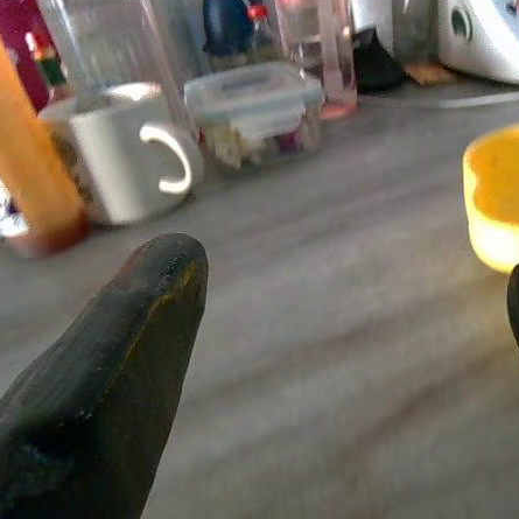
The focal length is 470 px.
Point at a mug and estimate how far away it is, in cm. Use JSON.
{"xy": [133, 163], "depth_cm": 32.2}
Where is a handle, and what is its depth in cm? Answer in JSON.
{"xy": [159, 133], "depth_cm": 31.3}
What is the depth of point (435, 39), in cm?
62.0
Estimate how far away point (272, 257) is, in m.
0.28
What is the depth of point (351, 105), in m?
0.51
